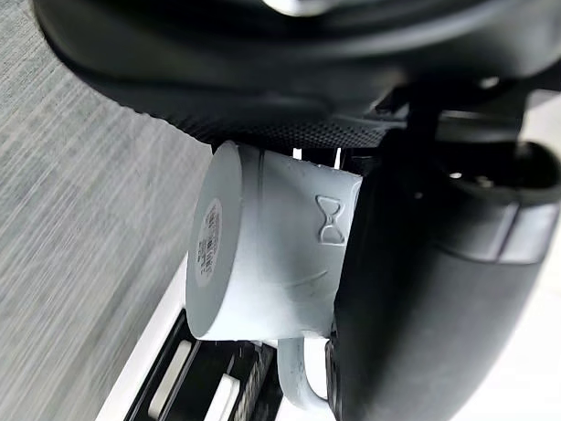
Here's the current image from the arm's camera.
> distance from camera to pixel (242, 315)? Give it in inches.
2.9
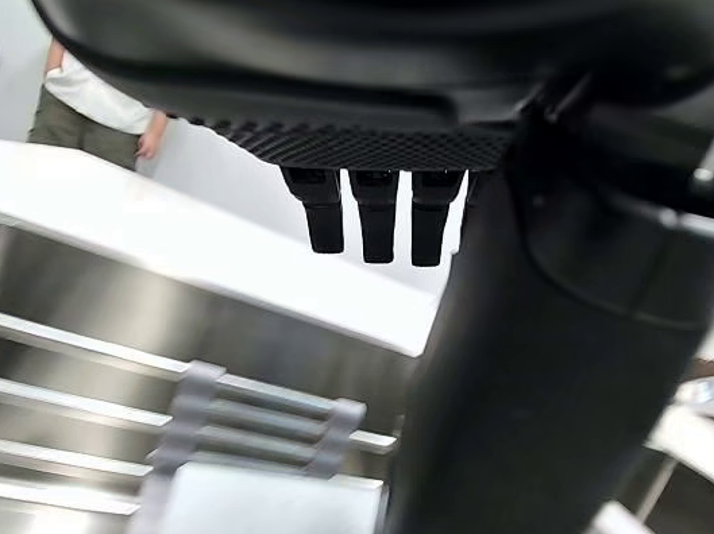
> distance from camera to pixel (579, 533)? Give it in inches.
2.6
